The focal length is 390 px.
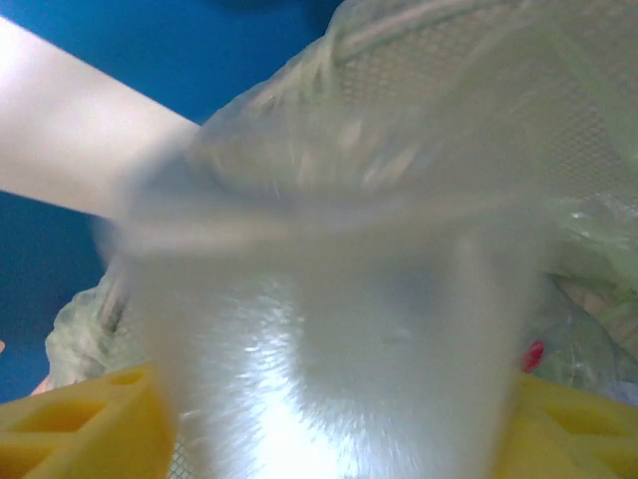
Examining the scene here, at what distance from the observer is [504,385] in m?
0.076

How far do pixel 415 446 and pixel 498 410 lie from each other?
18 millimetres

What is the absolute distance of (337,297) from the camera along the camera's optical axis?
0.262ft

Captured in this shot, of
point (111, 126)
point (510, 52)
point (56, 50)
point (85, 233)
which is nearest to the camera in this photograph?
point (510, 52)

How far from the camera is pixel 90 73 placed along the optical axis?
0.812ft

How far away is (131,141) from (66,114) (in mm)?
46

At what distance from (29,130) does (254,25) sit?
167 mm

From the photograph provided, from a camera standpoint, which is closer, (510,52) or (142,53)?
(510,52)

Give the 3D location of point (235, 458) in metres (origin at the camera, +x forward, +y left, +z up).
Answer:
(0.073, 0.015, -0.041)

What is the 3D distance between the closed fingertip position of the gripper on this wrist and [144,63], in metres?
0.249

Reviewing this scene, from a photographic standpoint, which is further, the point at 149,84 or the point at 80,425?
the point at 149,84

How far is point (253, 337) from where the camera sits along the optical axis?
7.6 centimetres

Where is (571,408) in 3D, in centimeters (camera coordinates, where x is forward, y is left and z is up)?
(7.1, -4.6, -3.1)

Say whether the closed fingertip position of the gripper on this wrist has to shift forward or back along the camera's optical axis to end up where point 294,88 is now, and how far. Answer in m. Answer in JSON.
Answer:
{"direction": "forward", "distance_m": 0.019}

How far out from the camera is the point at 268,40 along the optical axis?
277mm

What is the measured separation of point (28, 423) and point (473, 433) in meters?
0.075

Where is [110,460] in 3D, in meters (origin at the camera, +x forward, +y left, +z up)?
(0.063, 0.034, -0.036)

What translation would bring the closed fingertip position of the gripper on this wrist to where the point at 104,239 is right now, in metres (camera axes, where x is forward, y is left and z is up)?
(0.271, 0.201, 0.034)

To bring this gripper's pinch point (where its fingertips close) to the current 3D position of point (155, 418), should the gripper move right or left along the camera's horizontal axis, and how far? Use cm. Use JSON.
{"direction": "left", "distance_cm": 3.4}

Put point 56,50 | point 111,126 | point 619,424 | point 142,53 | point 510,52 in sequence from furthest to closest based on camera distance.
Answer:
point 111,126
point 142,53
point 56,50
point 510,52
point 619,424

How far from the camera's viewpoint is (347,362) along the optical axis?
0.074 metres

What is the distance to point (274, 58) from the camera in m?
0.290

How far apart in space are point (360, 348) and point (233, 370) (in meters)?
0.025

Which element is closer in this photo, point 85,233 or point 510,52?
point 510,52

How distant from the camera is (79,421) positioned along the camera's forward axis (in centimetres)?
7.3

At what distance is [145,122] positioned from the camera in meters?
0.290

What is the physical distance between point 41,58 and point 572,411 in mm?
299
